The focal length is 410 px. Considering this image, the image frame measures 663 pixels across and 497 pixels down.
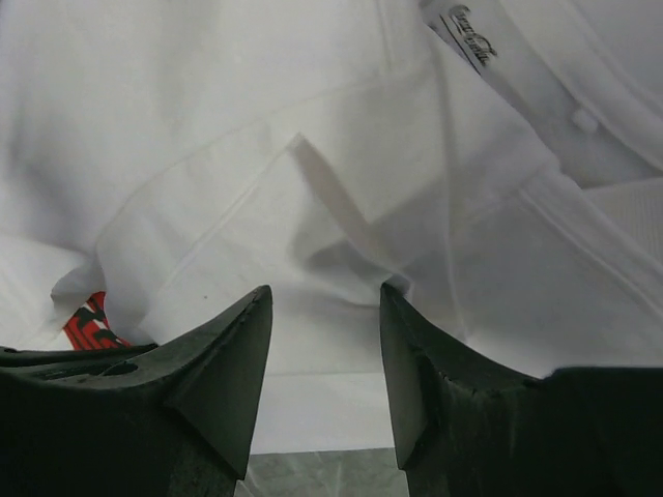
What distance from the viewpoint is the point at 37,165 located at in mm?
239

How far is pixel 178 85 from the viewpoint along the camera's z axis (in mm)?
158

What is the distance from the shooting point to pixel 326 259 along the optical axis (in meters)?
0.161

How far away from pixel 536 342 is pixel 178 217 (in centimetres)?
16.1

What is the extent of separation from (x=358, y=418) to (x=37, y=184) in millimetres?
238

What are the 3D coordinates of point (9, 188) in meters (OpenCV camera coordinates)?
(-0.224, -0.039, 0.274)

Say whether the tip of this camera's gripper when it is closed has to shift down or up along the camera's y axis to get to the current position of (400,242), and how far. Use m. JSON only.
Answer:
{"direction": "up", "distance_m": 0.020}

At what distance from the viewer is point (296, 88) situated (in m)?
0.134

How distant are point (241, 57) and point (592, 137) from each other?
0.110 metres

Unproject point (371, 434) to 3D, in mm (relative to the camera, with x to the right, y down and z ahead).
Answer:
(15, 91, 196)

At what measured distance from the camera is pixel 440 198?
0.414 ft

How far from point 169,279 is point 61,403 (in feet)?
0.628

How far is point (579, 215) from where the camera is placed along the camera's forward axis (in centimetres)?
10.9

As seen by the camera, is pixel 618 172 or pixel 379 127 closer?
pixel 618 172

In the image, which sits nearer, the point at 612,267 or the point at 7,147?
the point at 612,267

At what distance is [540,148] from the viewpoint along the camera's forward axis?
0.106m

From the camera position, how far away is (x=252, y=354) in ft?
0.387

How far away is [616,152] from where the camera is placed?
9.9 cm

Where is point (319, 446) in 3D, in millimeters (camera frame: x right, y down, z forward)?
(-11, 111, 224)

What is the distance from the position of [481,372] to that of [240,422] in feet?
0.212

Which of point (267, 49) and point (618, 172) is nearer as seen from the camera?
point (618, 172)

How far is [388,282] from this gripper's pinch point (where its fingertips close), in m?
0.024

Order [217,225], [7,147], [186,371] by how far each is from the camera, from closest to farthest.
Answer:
[186,371]
[217,225]
[7,147]

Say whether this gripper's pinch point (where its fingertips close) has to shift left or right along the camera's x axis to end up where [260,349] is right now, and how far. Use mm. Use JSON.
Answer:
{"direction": "left", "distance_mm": 20}

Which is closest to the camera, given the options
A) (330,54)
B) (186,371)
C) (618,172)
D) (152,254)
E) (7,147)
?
(186,371)

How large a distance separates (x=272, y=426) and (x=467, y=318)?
0.502 ft

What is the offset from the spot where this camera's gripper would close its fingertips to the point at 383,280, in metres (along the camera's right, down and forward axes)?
(0.022, -0.006, 0.002)
